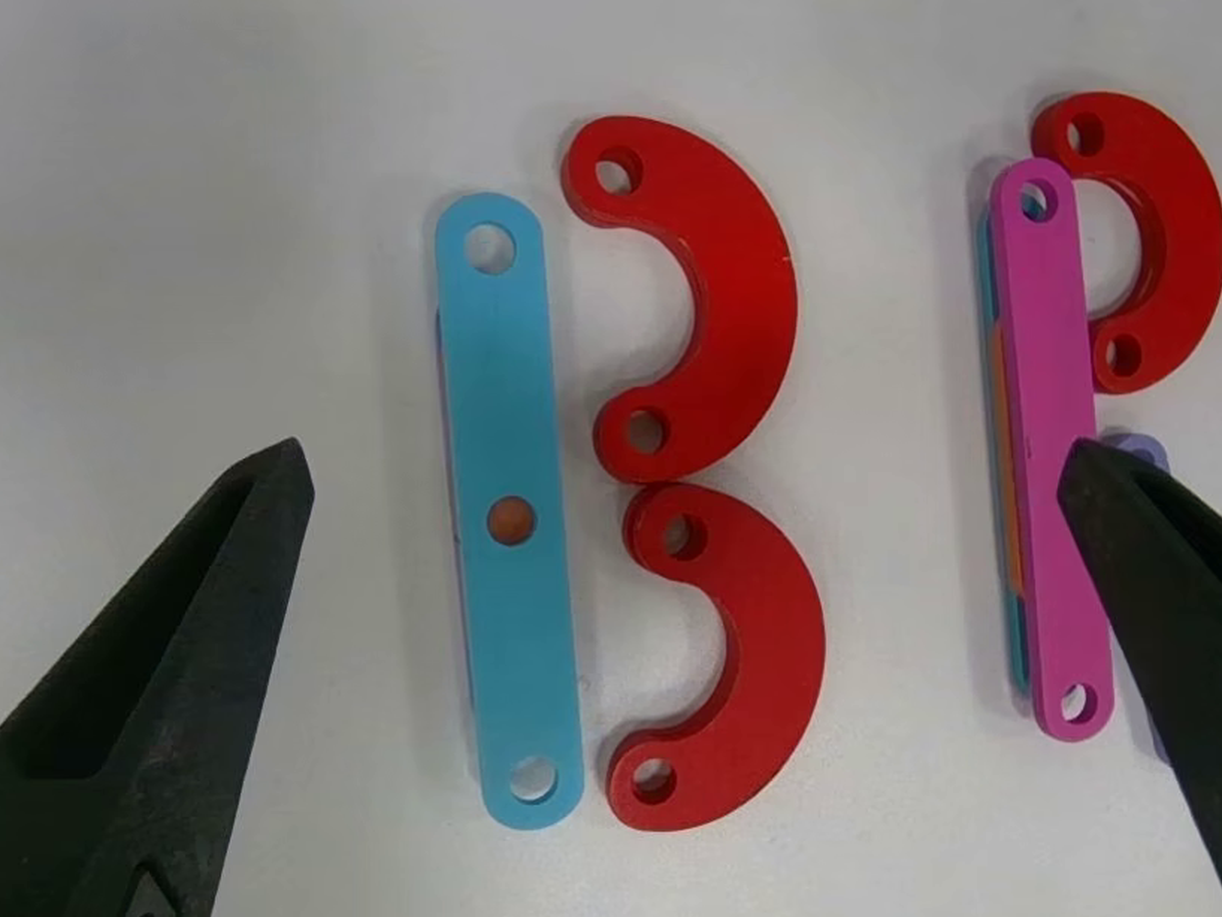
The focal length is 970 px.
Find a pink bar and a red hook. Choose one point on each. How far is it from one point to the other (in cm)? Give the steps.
Pink bar: at (1036, 244), depth: about 20.9 cm
Red hook: at (690, 199), depth: about 19.2 cm
Gap in the image plane: about 7.7 cm
Depth gap = 20.9 - 19.2 = 1.7 cm
Distance = sqrt(gap in the image plane^2 + depth gap^2) = sqrt(7.7^2 + 1.7^2) = 7.9 cm
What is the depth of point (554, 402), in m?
0.194
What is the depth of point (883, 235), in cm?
21.1
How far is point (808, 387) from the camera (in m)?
0.209
